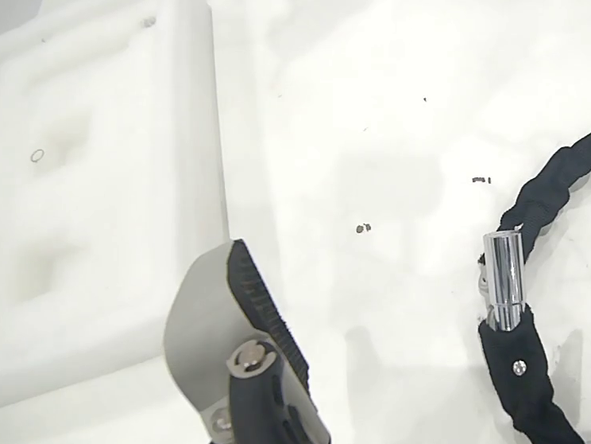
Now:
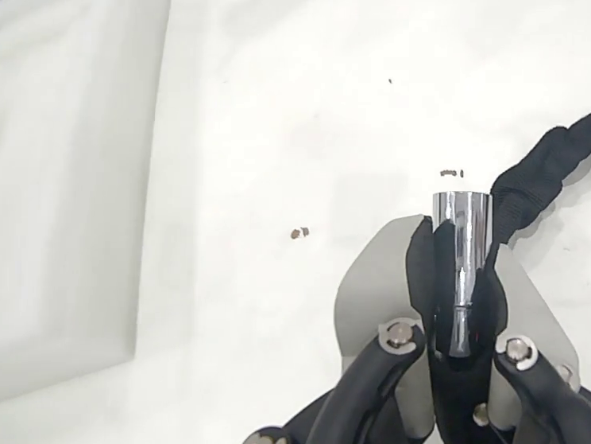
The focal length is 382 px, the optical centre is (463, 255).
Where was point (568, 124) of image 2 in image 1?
[571, 143]
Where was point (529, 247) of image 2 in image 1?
[545, 241]
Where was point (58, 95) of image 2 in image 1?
[137, 110]
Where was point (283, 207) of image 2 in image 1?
[346, 205]
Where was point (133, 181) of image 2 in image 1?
[213, 185]
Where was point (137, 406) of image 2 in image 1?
hidden
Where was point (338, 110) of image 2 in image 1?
[383, 125]
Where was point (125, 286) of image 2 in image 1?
hidden
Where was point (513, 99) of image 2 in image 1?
[527, 119]
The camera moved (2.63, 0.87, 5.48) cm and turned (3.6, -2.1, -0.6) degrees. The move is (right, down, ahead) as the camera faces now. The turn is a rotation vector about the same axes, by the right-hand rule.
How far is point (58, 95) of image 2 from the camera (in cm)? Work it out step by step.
Same point in image 1: (137, 110)
Lens distortion: too large to triangulate
Estimated depth ≈ 20.1 cm
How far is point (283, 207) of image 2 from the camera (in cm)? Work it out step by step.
Same point in image 1: (346, 205)
Lens distortion: small
Corrected for the turn = (346, 205) rotated by (-3.6, 2.1, 0.6) degrees = (362, 229)
Parallax in x = 362 − 283 = 79 px
Pixels from centre = 362 − 463 = -101 px
Depth = (focal length × move right − pixels from centre × move ahead) / parallax = (382 × 2.63 − (-101) × 5.48) / 79 = (1004.66 − (-553.48)) / 79 = 1558.14 / 79 = 19.7 cm
